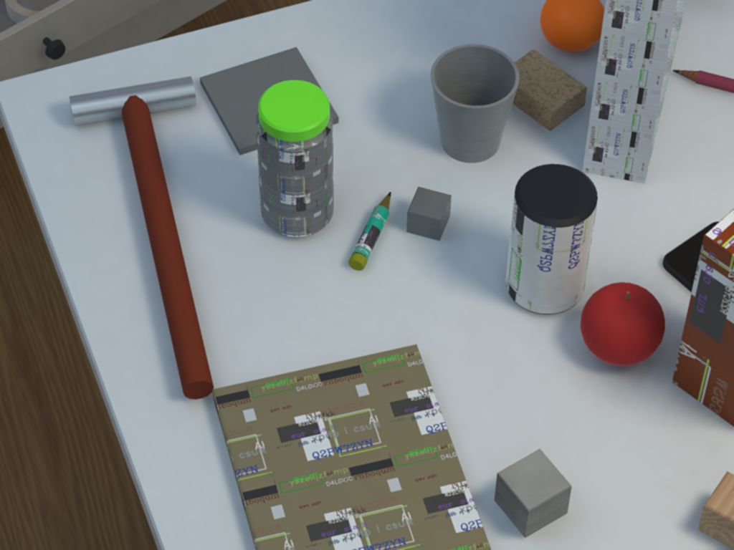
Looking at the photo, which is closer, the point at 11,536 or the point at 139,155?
the point at 139,155

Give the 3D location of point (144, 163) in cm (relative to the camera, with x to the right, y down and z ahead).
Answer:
(-19.2, -9.6, 174.3)

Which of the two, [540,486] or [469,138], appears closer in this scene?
[540,486]

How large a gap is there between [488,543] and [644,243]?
1.106 feet

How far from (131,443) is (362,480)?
7.39 inches

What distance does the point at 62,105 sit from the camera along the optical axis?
181.8 cm

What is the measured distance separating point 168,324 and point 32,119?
277 mm

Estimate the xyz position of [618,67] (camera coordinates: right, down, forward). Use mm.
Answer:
(208, -171, 1664)

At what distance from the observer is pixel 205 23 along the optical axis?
3.01m

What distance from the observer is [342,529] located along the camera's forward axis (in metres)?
1.53

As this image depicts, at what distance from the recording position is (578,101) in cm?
180.8

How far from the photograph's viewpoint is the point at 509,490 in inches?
60.11

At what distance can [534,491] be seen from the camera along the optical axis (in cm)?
152.2

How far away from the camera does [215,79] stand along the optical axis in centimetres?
182.8

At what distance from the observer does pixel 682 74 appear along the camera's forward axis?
72.39 inches

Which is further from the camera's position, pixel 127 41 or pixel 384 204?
pixel 127 41

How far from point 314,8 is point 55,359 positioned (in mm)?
891
